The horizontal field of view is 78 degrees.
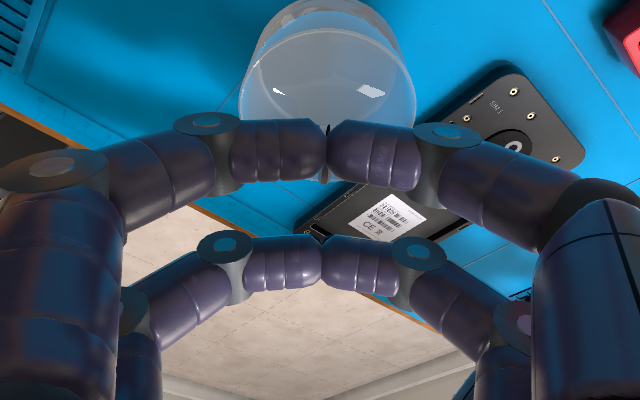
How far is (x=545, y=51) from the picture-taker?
0.16 m

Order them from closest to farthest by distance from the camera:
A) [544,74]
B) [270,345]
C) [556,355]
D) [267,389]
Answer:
[556,355]
[544,74]
[270,345]
[267,389]

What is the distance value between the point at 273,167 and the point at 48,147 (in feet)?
2.42

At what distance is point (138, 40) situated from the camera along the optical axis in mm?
156

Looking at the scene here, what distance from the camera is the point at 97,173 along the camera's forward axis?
3.26 inches

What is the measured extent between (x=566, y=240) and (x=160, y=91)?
16.2 cm

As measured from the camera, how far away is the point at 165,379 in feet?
7.73

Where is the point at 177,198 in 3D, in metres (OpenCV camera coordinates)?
(-0.036, 0.000, 0.100)

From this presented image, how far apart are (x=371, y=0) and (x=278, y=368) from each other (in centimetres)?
240.8

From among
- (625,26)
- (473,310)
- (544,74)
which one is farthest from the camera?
(544,74)

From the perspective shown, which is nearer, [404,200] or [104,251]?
[104,251]

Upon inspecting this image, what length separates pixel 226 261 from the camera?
5.05 inches

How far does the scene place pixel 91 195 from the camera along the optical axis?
7.9 cm

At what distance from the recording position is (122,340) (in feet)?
0.33

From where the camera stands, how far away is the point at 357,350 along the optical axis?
209.9 centimetres

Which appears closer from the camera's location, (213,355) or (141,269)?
(141,269)

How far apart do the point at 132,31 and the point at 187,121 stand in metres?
0.07

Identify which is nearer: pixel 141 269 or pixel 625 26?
pixel 625 26

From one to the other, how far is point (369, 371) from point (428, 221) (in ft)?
7.59

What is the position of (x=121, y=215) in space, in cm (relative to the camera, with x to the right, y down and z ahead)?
(-4.5, 0.4, 9.0)

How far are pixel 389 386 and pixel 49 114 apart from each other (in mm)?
2453

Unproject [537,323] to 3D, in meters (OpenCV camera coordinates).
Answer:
(0.035, 0.020, 0.063)

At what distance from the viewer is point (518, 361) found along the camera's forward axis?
0.10 meters
